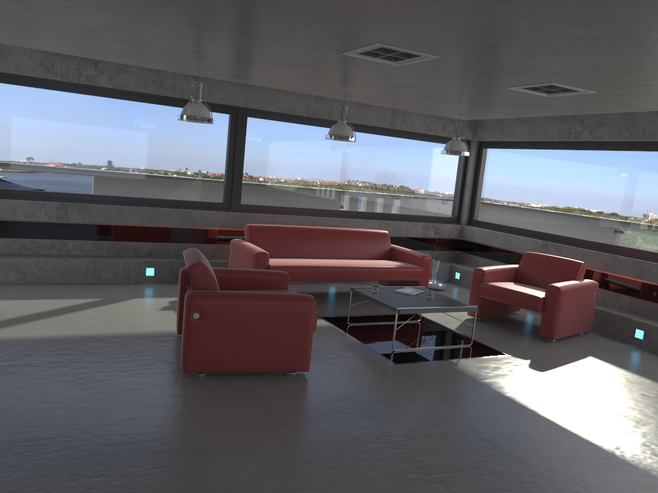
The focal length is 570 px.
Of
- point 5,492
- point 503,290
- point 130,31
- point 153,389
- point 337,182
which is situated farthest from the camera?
point 337,182

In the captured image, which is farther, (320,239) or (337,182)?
(337,182)

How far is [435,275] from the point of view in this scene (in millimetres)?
9027

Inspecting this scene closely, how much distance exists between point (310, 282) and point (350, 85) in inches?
130

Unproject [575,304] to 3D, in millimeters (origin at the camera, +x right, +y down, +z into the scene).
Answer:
(2882, 680, 6665)

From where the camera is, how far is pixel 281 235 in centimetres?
770

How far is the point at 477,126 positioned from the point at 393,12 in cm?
697

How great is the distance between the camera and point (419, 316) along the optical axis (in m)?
7.18

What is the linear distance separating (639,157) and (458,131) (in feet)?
7.66

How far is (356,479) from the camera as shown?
3203 millimetres

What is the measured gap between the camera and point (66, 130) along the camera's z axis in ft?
23.6

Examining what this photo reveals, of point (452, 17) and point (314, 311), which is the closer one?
point (452, 17)

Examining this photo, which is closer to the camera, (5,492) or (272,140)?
(5,492)

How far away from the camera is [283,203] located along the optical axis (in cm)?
869

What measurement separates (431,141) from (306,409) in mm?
6597

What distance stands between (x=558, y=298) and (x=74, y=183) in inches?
240

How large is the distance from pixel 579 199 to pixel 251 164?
4.78 m

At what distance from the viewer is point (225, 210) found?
8.22 m

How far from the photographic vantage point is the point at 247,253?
6963mm

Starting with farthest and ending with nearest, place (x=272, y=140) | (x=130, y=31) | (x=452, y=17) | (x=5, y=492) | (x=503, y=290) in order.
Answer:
(x=272, y=140)
(x=503, y=290)
(x=130, y=31)
(x=452, y=17)
(x=5, y=492)

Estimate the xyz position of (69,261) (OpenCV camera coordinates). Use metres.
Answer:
(-3.20, 0.19, 7.02)

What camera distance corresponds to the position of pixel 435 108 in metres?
7.54

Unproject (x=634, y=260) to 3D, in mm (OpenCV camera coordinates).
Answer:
(3872, 183, 7220)
